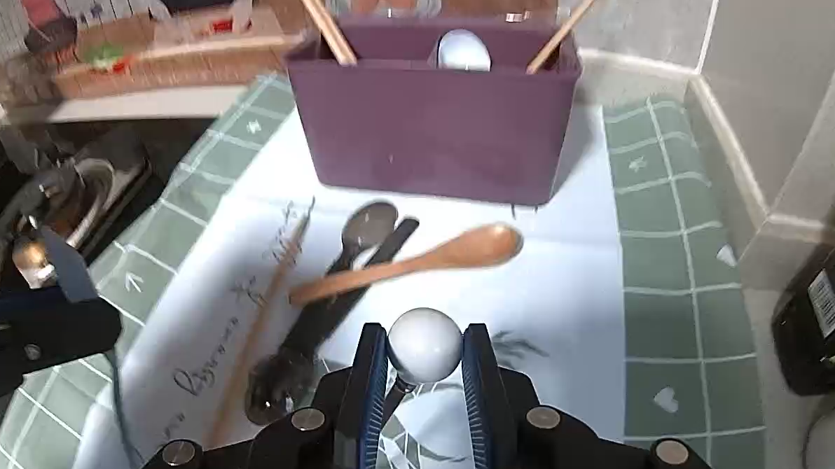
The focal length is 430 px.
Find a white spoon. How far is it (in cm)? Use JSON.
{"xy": [462, 52], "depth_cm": 28.2}
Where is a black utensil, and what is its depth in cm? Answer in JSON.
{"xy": [314, 330], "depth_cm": 24.0}
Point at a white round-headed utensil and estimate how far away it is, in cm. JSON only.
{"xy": [424, 342], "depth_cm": 11.5}
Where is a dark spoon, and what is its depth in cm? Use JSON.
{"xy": [367, 229], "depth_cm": 29.2}
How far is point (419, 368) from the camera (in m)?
0.117
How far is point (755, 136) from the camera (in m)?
0.233
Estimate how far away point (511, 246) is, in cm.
26.7
